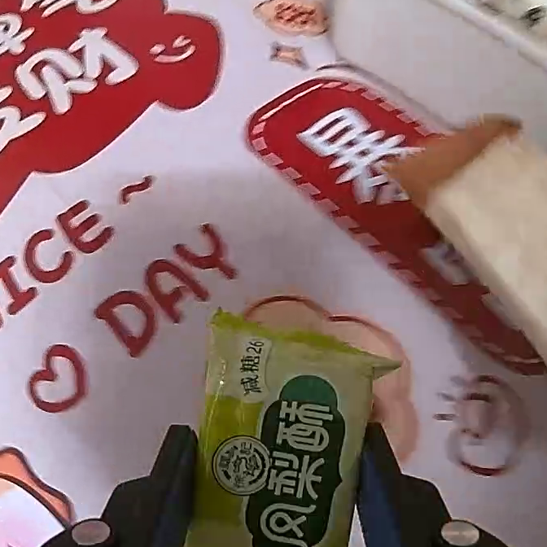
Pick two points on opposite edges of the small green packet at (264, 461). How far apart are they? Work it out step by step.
Physical size: about 3.5 cm
Edges: (199, 450), (357, 477)
Size in the image = sqrt((357 - 199)^2 + (477 - 450)^2) = 160 px
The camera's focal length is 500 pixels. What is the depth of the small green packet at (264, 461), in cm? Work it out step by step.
Depth = focal length * physical size / size in the image = 500 * 3.5 / 160 = 10.9 cm
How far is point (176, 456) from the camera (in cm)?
10.3
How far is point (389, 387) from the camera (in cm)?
21.0
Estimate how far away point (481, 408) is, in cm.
20.8
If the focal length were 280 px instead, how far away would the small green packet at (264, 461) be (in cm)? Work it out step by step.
Depth = focal length * physical size / size in the image = 280 * 3.5 / 160 = 6.1 cm
